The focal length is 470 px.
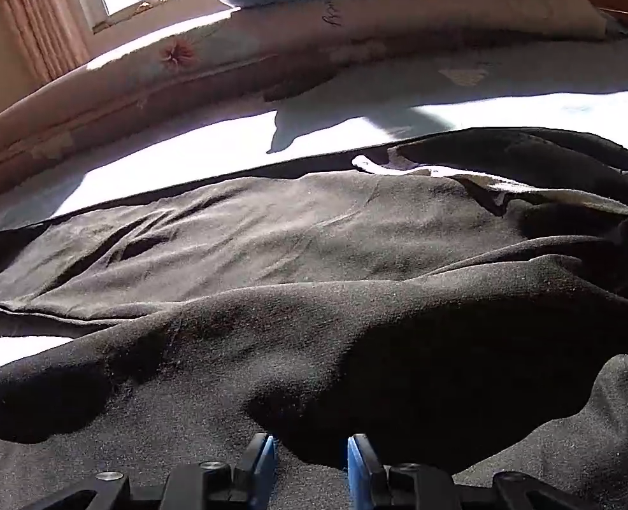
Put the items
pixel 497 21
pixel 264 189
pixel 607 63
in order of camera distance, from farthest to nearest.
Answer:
pixel 497 21
pixel 607 63
pixel 264 189

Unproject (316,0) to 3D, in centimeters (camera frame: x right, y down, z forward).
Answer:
(0.6, -52.3, 87.0)

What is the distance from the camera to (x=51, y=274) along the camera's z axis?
0.417 meters

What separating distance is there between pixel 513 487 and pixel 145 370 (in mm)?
197

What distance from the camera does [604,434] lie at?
13.4cm

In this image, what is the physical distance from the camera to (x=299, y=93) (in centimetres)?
79.8

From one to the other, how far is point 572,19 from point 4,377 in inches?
42.83

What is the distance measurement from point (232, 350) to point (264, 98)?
0.704 m

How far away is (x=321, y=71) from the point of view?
3.080ft

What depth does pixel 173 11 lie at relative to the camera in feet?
7.394

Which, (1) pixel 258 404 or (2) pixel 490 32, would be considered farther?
(2) pixel 490 32

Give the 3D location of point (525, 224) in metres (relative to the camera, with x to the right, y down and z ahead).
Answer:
(0.120, -0.021, 0.254)

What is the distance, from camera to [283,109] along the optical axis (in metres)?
0.717

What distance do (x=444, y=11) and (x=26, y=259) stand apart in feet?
2.818

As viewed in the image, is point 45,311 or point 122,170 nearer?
point 45,311

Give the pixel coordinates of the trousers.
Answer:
(329, 281)

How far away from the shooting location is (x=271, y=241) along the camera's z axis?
0.337m

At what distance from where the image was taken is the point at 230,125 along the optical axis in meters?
0.712
